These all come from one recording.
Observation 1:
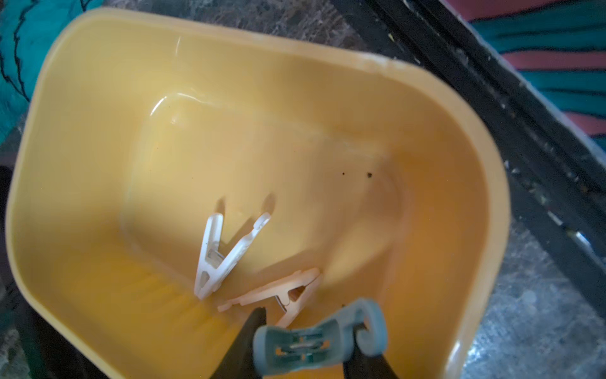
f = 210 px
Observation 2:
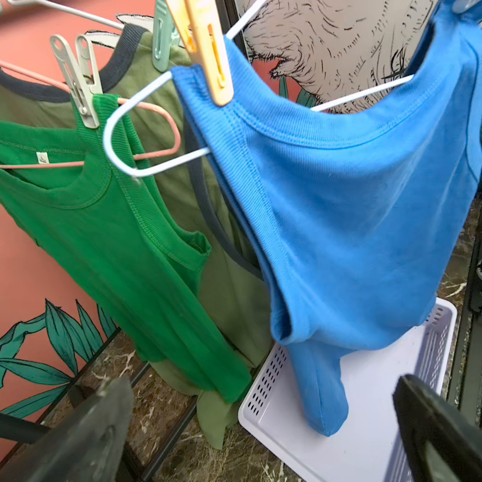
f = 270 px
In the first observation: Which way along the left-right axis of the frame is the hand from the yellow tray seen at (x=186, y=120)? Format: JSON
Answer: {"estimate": "right"}
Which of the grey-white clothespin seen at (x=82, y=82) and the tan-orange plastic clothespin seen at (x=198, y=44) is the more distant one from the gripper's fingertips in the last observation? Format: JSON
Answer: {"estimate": "grey-white clothespin"}
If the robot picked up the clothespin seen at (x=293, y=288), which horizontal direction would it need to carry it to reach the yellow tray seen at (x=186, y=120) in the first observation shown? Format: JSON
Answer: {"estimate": "left"}
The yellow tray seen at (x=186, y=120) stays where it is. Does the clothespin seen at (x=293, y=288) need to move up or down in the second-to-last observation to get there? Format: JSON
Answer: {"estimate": "up"}
